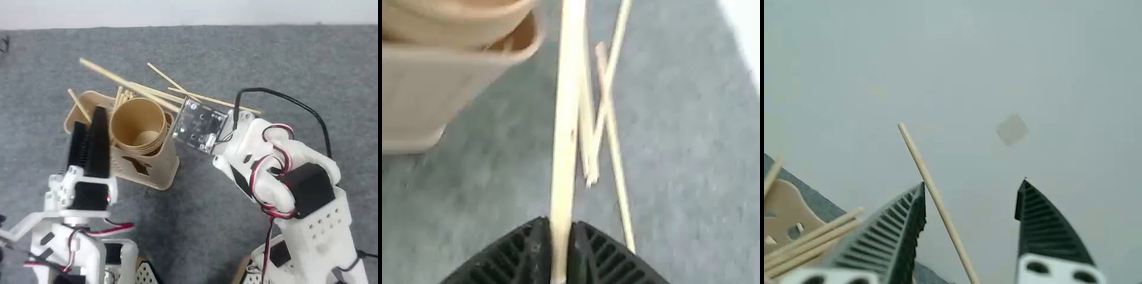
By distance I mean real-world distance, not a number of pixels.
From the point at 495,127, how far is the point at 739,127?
0.855 feet

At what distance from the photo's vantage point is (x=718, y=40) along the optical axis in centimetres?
49.0

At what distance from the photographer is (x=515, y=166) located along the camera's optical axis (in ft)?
1.108

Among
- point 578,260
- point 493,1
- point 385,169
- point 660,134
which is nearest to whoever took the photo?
point 578,260

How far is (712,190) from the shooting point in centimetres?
42.4

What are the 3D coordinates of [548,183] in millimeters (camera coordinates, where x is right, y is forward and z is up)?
(-17, 347, -31)

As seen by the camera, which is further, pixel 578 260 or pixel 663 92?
pixel 663 92

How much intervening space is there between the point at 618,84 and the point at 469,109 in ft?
0.449

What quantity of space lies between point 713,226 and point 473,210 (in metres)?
0.218

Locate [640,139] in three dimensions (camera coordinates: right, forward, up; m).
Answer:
(0.060, 0.401, 0.002)

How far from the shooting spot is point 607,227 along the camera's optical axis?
0.357 m

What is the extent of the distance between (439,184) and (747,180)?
0.970 feet

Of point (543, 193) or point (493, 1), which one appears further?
point (543, 193)

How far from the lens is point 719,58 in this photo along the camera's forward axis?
48.3 centimetres

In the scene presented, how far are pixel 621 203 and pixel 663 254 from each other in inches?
2.22

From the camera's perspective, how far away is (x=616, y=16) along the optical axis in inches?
16.82

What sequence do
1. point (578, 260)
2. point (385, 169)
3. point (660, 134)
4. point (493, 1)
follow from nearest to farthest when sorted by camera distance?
point (578, 260)
point (493, 1)
point (385, 169)
point (660, 134)

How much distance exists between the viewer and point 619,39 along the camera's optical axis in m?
0.422

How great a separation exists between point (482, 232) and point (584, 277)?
20.7 centimetres

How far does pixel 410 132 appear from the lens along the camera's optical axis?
27.6 centimetres

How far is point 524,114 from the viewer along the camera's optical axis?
1.163ft

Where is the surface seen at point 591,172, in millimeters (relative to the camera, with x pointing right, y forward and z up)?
(16, 362, -24)

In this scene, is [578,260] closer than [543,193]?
Yes
